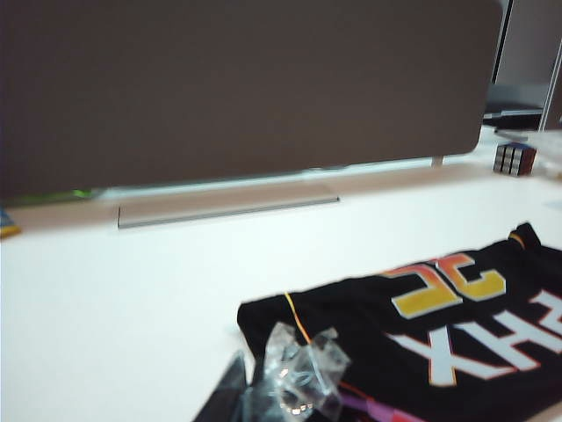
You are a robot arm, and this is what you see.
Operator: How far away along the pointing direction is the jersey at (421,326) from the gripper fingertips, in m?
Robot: approx. 0.222 metres
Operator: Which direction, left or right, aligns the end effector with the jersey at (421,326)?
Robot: right
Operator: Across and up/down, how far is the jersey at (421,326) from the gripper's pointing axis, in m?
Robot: right by 0.136 metres / down by 0.205 metres
